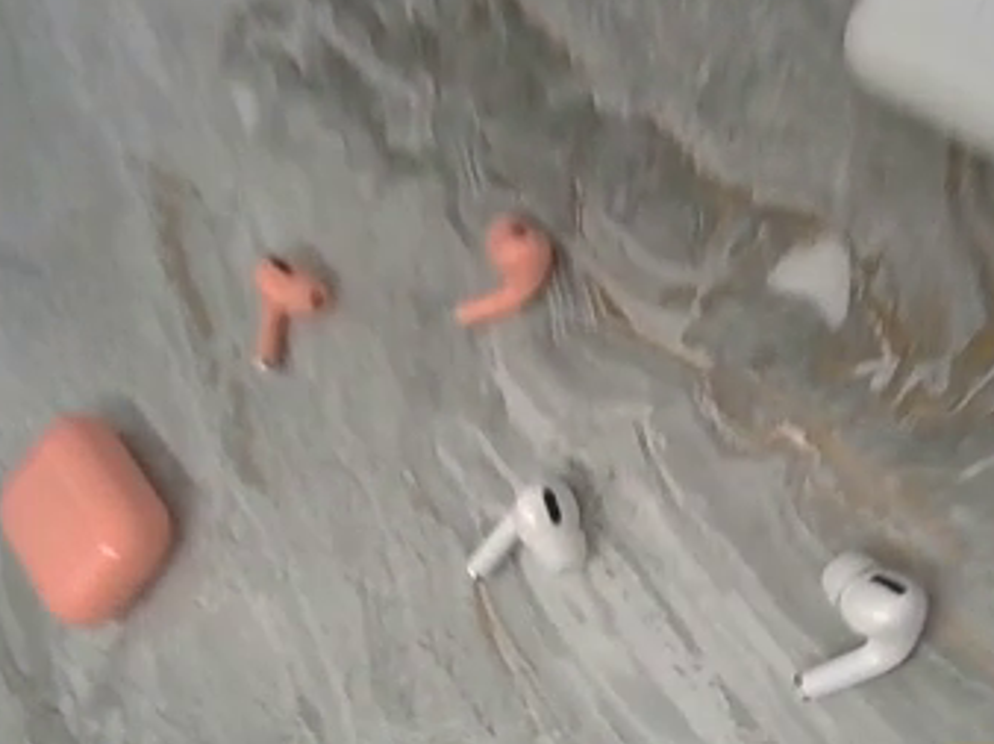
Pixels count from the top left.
Teleop here, how wide is the small coral case seen at x=83, y=516 so I can set the jaws? Roughly is fine. Answer in a sentence. It's about 4 centimeters across.
Estimate the camera's range to the small coral case seen at x=83, y=516. Roughly is fine. Tell me briefly. Maybe 32 centimeters.
